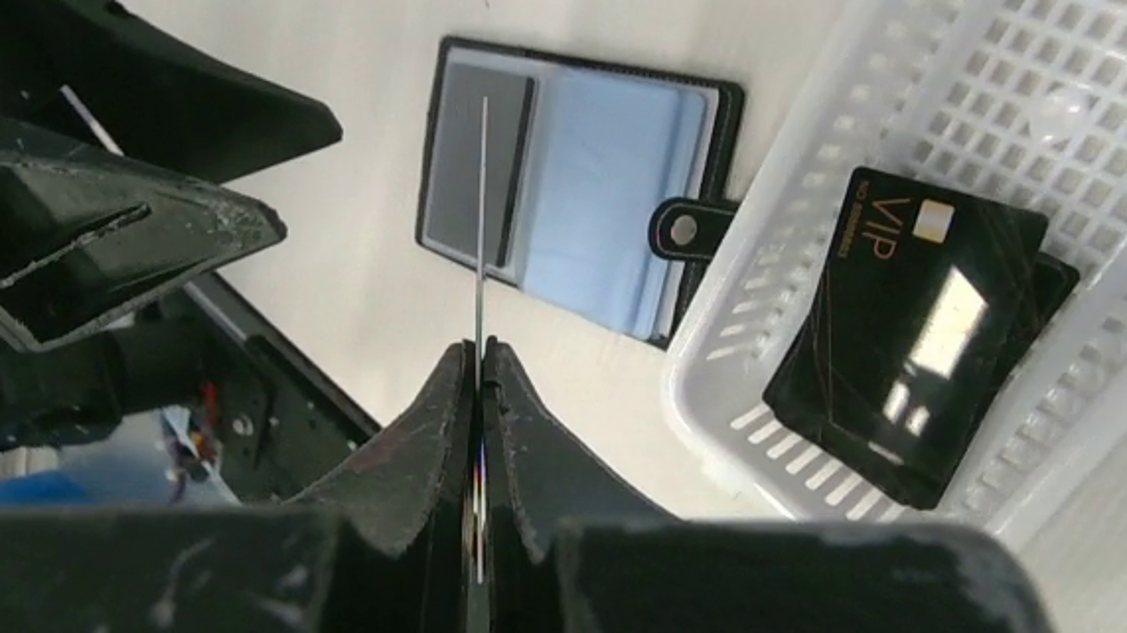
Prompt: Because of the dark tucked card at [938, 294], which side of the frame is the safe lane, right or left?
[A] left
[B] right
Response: [A]

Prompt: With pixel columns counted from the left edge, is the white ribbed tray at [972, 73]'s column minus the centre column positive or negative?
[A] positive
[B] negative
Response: [A]

